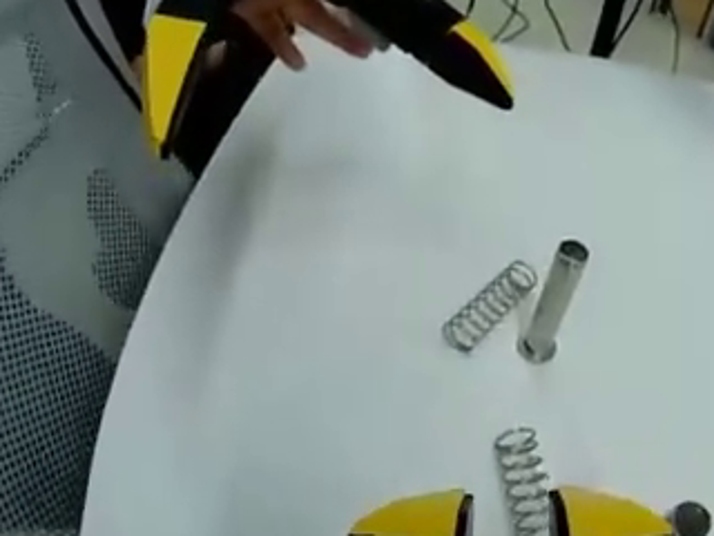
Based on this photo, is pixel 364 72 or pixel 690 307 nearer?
pixel 690 307

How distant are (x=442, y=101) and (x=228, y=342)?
262mm

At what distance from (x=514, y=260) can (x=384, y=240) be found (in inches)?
2.61

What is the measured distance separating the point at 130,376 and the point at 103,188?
10.4 centimetres

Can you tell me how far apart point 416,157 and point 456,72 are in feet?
0.33

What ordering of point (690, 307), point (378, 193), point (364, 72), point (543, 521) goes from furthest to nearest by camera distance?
1. point (364, 72)
2. point (378, 193)
3. point (690, 307)
4. point (543, 521)

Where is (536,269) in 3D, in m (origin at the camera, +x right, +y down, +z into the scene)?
(0.088, 0.000, 0.220)

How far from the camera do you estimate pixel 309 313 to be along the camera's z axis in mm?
208

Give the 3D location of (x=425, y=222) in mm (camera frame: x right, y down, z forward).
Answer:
(36, -24, 250)

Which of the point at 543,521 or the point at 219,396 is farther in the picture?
the point at 219,396

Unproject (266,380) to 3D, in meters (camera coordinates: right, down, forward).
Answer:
(-0.038, 0.044, 0.184)

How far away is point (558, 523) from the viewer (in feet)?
0.27

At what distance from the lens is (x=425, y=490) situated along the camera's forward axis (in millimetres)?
147

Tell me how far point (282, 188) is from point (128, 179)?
0.309ft

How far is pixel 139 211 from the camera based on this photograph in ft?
0.83

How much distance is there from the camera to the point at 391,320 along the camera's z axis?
203mm

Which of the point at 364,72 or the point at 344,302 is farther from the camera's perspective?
the point at 364,72

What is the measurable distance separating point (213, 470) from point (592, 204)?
0.25 m

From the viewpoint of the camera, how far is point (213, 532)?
0.14m

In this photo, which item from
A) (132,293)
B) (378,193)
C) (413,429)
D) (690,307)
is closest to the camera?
(413,429)

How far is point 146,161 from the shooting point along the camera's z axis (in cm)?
26.2

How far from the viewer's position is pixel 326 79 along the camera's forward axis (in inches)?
15.84

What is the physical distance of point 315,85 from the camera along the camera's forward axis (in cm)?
39.0
